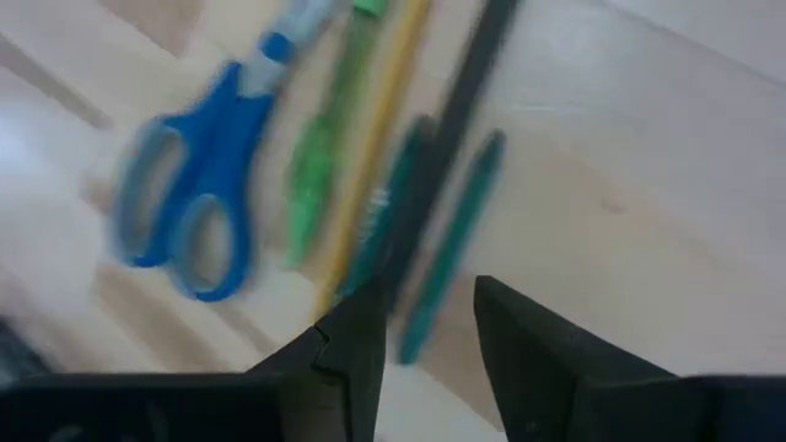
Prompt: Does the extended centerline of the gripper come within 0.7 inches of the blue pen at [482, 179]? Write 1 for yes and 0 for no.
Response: 0

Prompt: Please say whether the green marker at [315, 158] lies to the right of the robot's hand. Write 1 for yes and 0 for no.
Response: 0

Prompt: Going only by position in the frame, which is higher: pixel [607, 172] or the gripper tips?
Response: Pixel [607, 172].

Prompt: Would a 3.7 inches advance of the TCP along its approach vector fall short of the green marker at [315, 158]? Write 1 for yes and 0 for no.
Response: 0

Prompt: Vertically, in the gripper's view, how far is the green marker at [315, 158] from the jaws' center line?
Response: 1.0 inches up.

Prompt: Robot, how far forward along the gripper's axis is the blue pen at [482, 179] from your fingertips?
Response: Roughly 1.4 inches.

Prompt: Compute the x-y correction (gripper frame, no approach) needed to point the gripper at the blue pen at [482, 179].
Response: 0.7 inches right / 0.9 inches up.

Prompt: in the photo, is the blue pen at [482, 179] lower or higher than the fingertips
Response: Higher.

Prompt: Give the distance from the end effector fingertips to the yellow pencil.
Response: Roughly 3.6 inches.

